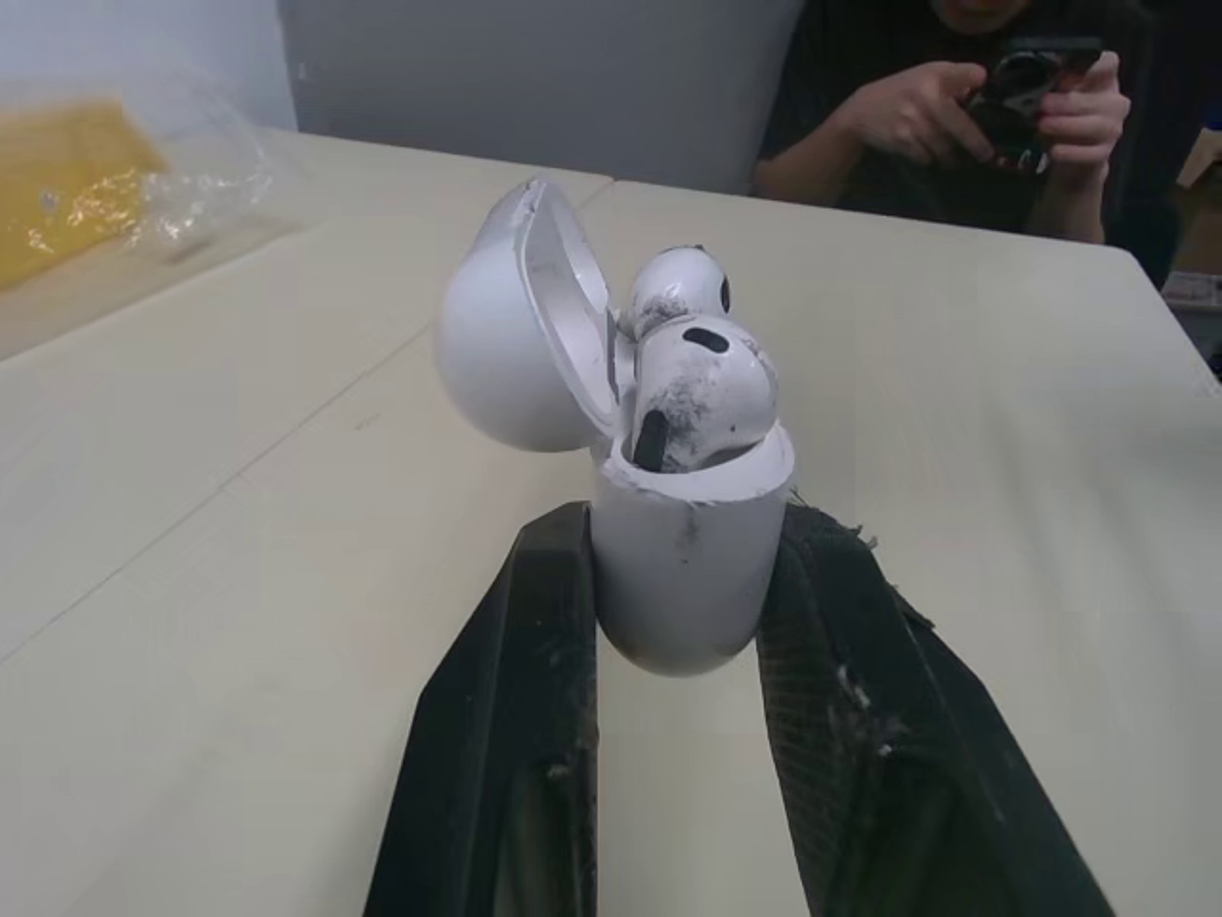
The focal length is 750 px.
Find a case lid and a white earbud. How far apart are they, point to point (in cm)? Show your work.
Case lid: at (527, 325), depth ≈ 6.8 cm
White earbud: at (707, 381), depth ≈ 6.8 cm
Gap across the image ≈ 1.7 cm
Depth gap = 6.8 − 6.8 = 0.0 cm
Straight-line distance = √(gap across the image² + depth gap²) = √(1.7² + 0.0²) = 1.7 cm
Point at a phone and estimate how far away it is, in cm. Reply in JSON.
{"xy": [1033, 67], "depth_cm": 51.6}
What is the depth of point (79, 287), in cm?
39.3
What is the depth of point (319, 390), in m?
0.323
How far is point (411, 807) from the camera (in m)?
0.057
